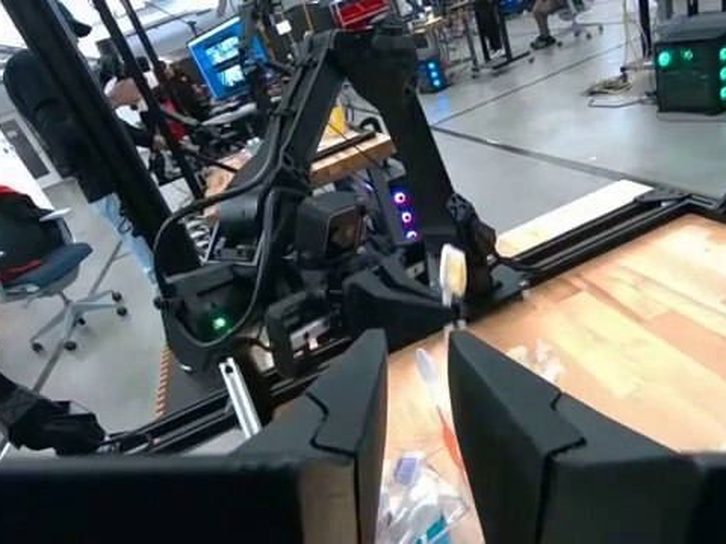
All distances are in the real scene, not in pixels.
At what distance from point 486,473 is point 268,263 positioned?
333 millimetres

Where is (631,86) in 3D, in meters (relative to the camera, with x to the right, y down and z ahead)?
(2.234, -1.543, 3.988)

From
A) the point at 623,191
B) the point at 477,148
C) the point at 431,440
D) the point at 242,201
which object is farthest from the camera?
the point at 477,148

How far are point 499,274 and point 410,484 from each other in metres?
0.470

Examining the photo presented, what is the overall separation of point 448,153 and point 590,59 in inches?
92.15

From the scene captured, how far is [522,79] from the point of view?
5401mm

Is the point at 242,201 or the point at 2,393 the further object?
the point at 2,393

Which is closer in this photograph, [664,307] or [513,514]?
[513,514]

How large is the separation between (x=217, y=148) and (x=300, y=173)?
2.713 m

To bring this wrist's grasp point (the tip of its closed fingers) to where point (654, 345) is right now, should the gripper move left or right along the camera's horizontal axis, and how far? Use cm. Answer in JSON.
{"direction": "right", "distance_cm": 32.3}

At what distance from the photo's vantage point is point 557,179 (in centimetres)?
302.8

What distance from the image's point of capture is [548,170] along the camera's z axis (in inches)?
125.36

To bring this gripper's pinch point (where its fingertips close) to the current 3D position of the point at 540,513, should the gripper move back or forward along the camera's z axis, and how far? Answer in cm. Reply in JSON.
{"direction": "back", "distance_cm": 4.5}

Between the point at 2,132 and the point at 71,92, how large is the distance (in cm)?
530.1

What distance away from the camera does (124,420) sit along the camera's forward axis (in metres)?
2.378

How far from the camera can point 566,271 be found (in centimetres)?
74.2

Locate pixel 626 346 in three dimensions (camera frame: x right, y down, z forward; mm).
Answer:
(312, 88, 570)

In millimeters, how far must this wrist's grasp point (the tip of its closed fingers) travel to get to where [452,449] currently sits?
468

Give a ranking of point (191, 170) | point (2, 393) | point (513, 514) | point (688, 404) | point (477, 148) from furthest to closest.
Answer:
point (477, 148), point (191, 170), point (2, 393), point (688, 404), point (513, 514)

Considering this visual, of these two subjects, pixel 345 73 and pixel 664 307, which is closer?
pixel 345 73

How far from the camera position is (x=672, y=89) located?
3275 millimetres

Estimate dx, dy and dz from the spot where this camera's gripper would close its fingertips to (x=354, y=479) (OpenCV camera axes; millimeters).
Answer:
(-14, 8, -49)

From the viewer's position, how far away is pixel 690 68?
309.4cm

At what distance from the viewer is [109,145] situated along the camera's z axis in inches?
21.01

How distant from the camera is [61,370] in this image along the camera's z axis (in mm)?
3091

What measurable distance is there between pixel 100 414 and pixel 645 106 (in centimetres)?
409.7

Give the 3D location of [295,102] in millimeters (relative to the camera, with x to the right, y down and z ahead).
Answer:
(-63, -159, 459)
